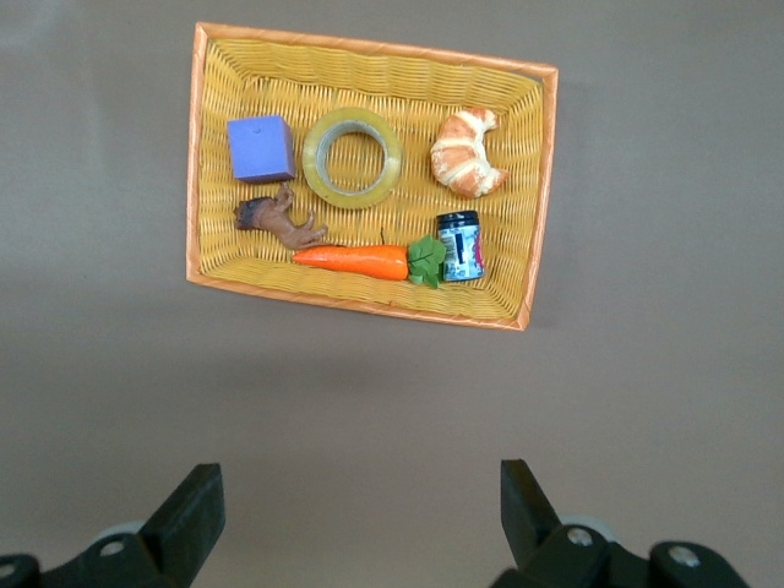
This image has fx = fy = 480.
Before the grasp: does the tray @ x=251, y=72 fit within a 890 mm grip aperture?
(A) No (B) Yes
B
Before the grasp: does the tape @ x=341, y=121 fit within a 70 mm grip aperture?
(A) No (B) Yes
A
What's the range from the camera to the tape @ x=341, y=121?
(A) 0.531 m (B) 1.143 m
A
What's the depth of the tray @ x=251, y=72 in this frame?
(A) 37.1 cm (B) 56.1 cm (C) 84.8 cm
B
